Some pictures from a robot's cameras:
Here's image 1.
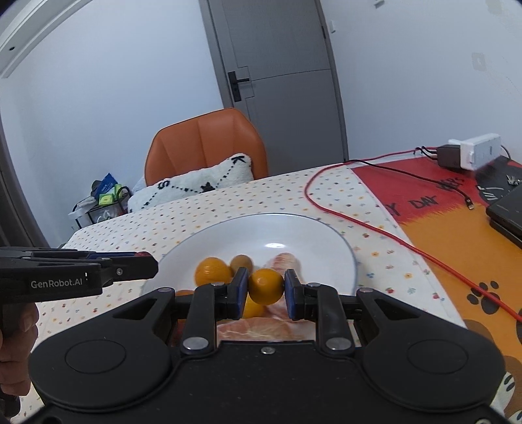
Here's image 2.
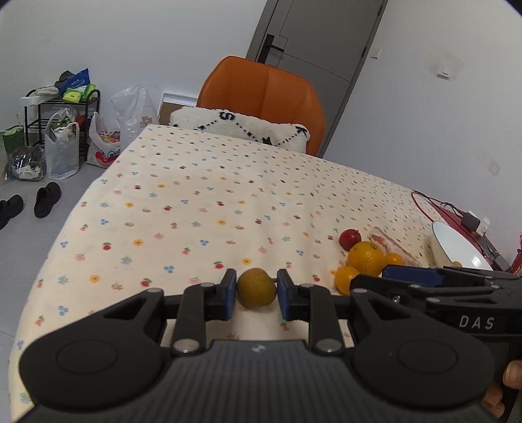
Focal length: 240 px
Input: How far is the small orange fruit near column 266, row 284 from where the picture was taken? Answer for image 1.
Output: around 12 cm
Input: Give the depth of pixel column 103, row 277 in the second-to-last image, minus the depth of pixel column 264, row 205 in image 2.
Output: -16 cm
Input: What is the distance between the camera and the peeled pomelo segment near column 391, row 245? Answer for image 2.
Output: around 27 cm
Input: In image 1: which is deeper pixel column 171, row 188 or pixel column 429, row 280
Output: pixel column 171, row 188
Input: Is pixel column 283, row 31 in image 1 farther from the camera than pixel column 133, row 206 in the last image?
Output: yes
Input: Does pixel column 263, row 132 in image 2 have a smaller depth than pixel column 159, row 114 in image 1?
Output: yes
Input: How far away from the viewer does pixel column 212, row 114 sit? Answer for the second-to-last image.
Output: around 93 cm
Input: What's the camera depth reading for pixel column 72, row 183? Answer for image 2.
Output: around 124 cm
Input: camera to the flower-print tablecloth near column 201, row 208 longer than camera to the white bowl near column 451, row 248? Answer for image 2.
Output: no
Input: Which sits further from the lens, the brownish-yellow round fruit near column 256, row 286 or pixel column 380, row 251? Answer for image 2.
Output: pixel column 380, row 251
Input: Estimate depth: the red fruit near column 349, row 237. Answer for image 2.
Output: around 25 cm
